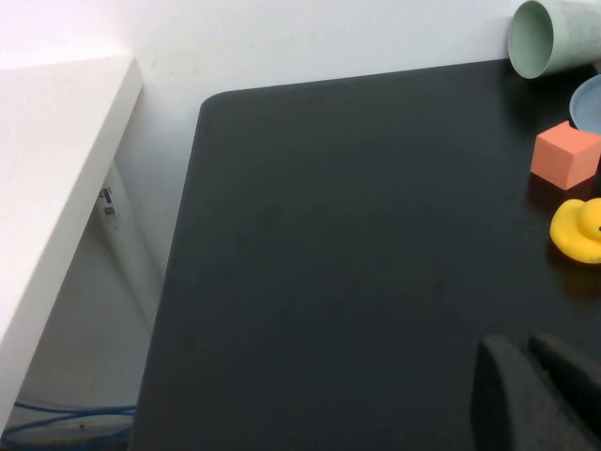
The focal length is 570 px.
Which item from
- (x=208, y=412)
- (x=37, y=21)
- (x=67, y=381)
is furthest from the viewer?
(x=67, y=381)

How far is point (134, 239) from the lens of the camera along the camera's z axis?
0.839 metres

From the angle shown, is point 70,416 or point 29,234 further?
point 70,416

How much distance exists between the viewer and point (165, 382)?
0.371 meters

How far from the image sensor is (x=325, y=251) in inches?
17.93

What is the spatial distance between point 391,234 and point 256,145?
7.85 inches

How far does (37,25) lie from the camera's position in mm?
644

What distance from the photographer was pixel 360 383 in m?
0.358

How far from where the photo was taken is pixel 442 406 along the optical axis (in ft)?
1.117

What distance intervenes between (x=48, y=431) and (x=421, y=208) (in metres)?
1.076

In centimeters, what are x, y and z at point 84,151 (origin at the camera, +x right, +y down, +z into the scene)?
(-19.6, -7.1, 51.5)

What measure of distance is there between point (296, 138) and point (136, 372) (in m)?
0.701

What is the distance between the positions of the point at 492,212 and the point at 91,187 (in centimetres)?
34.5

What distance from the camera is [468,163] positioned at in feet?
1.745

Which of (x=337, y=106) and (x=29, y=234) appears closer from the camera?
(x=29, y=234)

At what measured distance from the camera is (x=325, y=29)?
0.660m

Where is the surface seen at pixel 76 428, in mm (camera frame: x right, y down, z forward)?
(-481, 422, 1226)

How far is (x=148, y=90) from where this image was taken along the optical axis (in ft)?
2.301

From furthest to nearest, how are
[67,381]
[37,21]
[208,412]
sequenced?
[67,381], [37,21], [208,412]

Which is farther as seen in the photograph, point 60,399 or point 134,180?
point 60,399

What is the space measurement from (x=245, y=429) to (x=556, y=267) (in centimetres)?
25.0

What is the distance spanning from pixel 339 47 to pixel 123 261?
453 mm

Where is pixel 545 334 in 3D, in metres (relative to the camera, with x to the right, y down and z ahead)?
(0.157, 0.067, 0.374)
